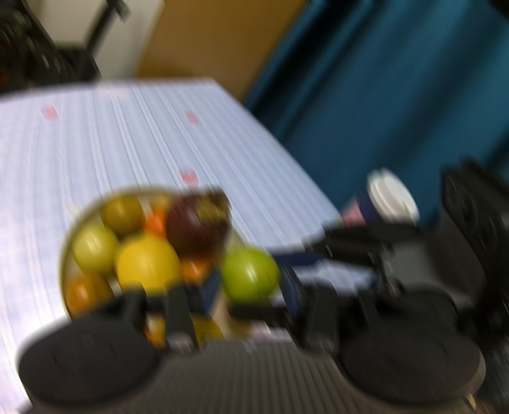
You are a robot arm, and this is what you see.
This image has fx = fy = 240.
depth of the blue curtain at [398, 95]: 33.0 cm.
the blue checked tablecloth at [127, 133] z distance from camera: 24.8 cm.
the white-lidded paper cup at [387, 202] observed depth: 25.2 cm.
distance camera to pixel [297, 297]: 10.0 cm.
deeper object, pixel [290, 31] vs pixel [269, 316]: Pixel [290, 31].
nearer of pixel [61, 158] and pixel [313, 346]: Pixel [313, 346].
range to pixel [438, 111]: 28.7 cm.
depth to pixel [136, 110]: 28.7 cm.
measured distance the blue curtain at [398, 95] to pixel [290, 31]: 29.8 cm.
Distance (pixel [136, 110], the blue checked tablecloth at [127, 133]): 6.6 cm.
